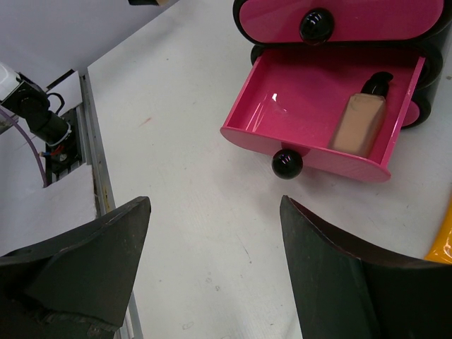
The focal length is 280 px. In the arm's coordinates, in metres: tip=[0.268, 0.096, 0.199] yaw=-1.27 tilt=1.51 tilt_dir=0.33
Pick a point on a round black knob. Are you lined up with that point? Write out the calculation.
Round black knob: at (287, 164)
Spot straight below the gripper: (284, 284)
Gap right in the image ≈ 0.031 m
Gap up in the image ≈ 0.088 m
Image right, in the arm's axes = (cos(yaw), sin(yaw)) = (cos(-1.27), sin(-1.27)) = (0.296, -0.955)
Image up, in the arm's axes = (-sin(yaw), cos(yaw)) = (0.955, 0.296)
Move = gap right × image right + gap up × image up = 0.031 × (0.296, -0.955) + 0.088 × (0.955, 0.296) = (0.093, -0.004) m
Goal = tip + move = (0.268, 0.096) + (0.093, -0.004) = (0.361, 0.092) m
Distance to move = √(0.093² + (-0.004)²) = 0.093 m
Lined up (within 0.02 m)? 0.093 ≥ 0.02, so no
